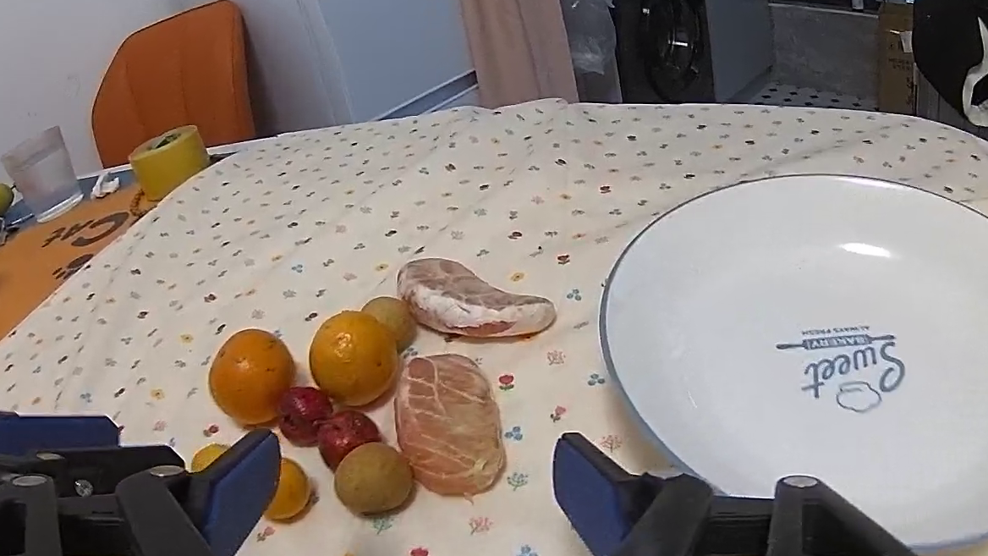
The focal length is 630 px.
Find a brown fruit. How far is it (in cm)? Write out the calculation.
Pixel: (375, 478)
Edge pixels: (347, 506), (399, 454)
Size in pixels = √((399 − 347)² + (506 − 454)²) = 74 px
Real size ≈ 2.6 cm
Distance = focal length × real size ÷ size in pixels = 630 × 2.6 ÷ 74 = 22.1 cm
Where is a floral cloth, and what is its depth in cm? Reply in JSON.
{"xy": [304, 226], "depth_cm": 44.1}
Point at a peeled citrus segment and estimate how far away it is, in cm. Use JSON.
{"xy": [449, 299], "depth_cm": 28.9}
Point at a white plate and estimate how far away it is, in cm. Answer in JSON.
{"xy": [868, 337], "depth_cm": 21.3}
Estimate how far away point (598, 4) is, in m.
1.367
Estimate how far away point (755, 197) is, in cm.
26.5
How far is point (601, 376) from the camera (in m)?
0.250
